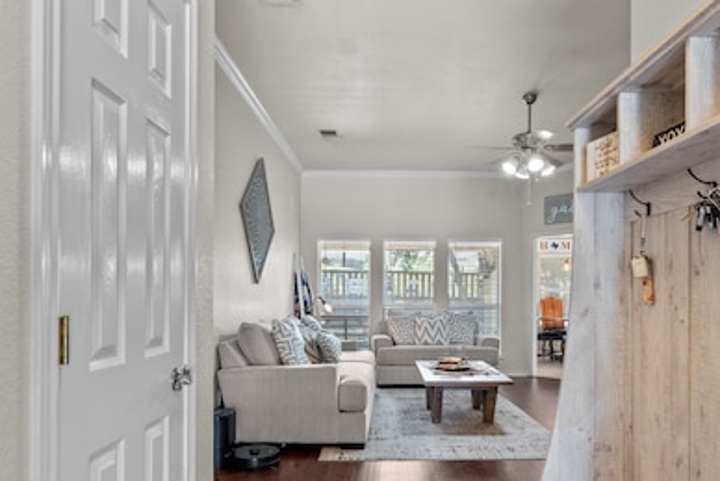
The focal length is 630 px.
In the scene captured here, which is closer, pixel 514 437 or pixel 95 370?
pixel 95 370

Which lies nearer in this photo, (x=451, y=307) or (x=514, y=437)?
(x=514, y=437)

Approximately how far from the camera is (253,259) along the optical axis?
5.64 m

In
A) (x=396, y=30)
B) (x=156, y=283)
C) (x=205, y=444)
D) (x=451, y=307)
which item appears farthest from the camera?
(x=451, y=307)

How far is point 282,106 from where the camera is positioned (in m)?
5.93

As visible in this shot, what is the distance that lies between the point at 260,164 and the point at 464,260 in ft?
12.6

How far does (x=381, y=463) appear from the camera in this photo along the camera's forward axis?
161 inches

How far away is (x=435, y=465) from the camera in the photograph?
400 cm

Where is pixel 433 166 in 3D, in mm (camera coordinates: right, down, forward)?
(993, -976, 8475)

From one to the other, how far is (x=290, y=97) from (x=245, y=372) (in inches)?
97.2

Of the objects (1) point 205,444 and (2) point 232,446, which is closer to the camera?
(1) point 205,444

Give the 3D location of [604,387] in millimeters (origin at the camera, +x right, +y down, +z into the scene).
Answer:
(804, 483, 1994)

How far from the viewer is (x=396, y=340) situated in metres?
7.75

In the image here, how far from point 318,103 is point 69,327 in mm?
4732

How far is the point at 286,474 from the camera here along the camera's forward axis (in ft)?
12.7

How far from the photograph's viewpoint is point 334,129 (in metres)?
6.68

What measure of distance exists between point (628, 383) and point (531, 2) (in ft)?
8.34

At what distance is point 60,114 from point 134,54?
0.44 metres

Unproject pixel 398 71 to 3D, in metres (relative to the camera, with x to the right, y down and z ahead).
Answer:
(0.30, -1.27, 4.90)

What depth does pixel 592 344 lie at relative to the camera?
6.59 ft

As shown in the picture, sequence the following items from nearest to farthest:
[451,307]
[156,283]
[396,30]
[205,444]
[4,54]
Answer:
[4,54] → [156,283] → [205,444] → [396,30] → [451,307]

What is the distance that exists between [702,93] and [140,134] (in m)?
1.34

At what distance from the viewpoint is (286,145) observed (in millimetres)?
7374
